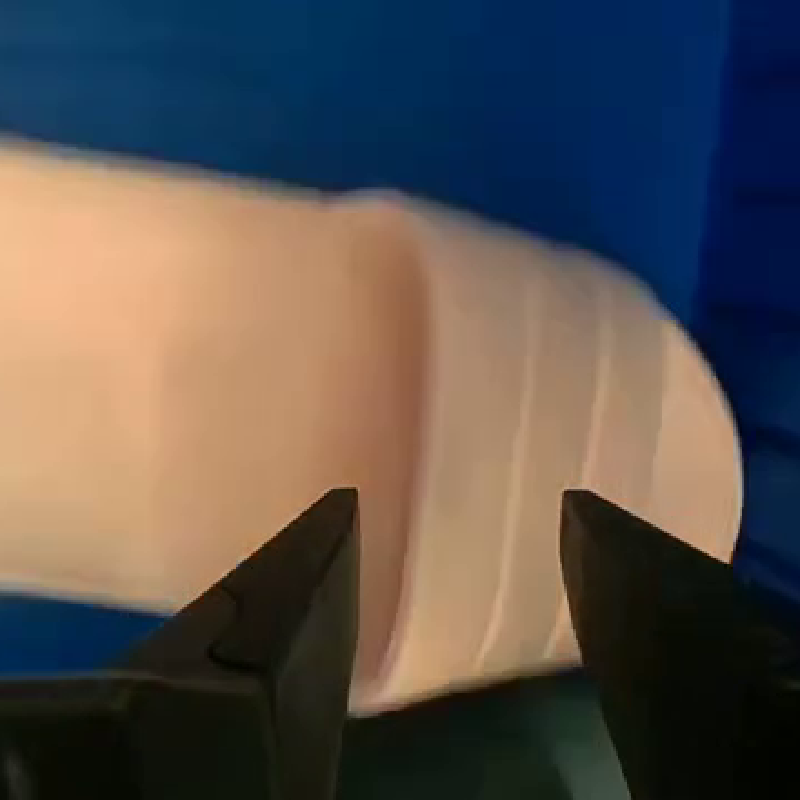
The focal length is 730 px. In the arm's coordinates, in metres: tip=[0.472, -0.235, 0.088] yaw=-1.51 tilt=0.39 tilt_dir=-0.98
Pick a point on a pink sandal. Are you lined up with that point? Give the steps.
Pink sandal: at (458, 445)
Going straight down, the gripper lands at: (434, 484)
Gap right in the image ~ 0.004 m
Gap up in the image ~ 0.007 m
Image right, in the arm's axes = (cos(yaw), sin(yaw)) = (cos(-1.51), sin(-1.51)) = (0.061, -0.998)
Image up, in the arm's axes = (-sin(yaw), cos(yaw)) = (0.998, 0.061)
Move = gap right * image right + gap up * image up = 0.004 * (0.061, -0.998) + 0.007 * (0.998, 0.061) = (0.007, -0.004) m
New position = tip + move = (0.472, -0.235) + (0.007, -0.004) = (0.479, -0.239) m
Length of the move = sqrt(0.007**2 + (-0.004)**2) = 0.008 m
Lined up (within 0.02 m)? 0.008 < 0.02, so yes
